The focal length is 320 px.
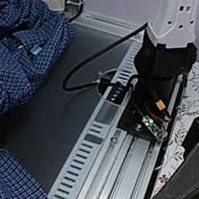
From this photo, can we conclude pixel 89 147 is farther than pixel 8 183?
Yes

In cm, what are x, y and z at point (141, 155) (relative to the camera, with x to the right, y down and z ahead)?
(6.6, 9.0, 49.2)

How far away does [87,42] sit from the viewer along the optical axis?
68.9 centimetres

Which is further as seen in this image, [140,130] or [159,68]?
[140,130]

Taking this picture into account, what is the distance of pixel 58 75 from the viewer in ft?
1.995

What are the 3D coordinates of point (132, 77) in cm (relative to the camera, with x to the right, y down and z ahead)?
(6.0, -4.0, 56.9)

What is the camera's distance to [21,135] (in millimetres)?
503

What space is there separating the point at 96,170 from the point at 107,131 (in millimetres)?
78

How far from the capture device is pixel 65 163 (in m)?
0.475

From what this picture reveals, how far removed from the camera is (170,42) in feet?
1.446

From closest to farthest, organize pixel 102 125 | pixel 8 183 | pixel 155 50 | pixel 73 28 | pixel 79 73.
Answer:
1. pixel 8 183
2. pixel 155 50
3. pixel 102 125
4. pixel 79 73
5. pixel 73 28

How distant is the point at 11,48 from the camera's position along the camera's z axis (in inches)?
24.60

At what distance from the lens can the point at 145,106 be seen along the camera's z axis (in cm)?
53.4

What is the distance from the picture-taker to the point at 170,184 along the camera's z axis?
0.128m

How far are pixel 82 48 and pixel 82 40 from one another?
0.095ft

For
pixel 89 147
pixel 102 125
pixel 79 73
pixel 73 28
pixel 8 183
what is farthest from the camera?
pixel 73 28

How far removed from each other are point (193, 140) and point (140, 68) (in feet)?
1.078

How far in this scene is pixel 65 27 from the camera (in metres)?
0.638

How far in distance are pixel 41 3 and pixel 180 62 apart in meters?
0.365

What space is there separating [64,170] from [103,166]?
5.9 cm

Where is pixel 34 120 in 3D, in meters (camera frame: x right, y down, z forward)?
(-0.110, 0.036, 0.528)

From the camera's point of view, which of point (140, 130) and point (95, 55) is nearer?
point (140, 130)

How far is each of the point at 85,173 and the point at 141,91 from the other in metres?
0.169
